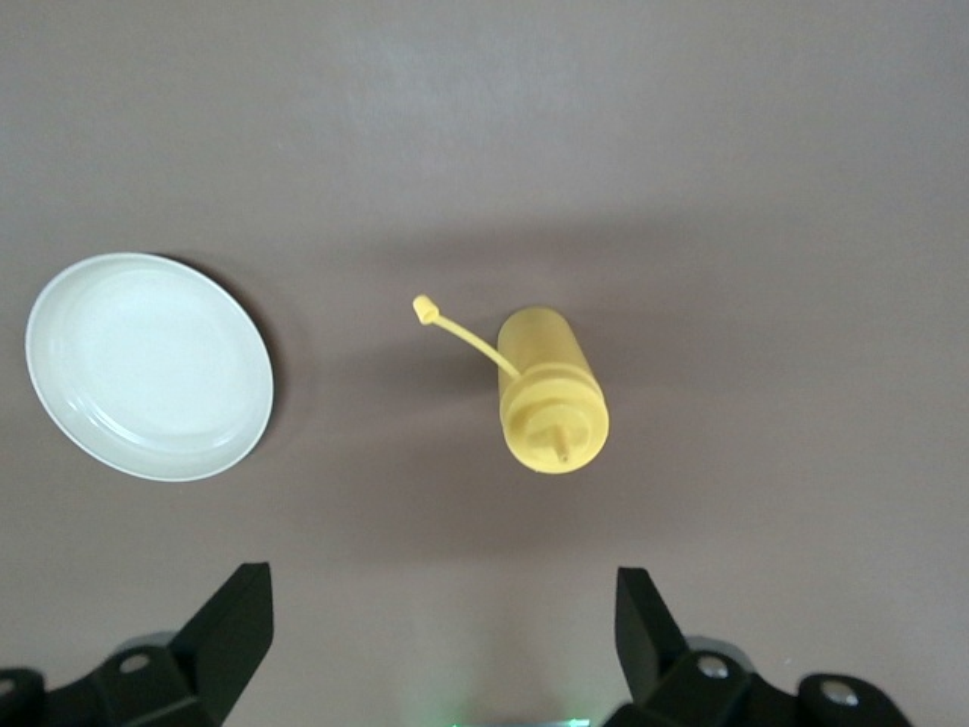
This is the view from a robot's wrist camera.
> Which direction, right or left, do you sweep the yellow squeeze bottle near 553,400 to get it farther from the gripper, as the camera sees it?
right
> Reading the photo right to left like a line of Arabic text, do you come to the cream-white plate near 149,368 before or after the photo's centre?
after
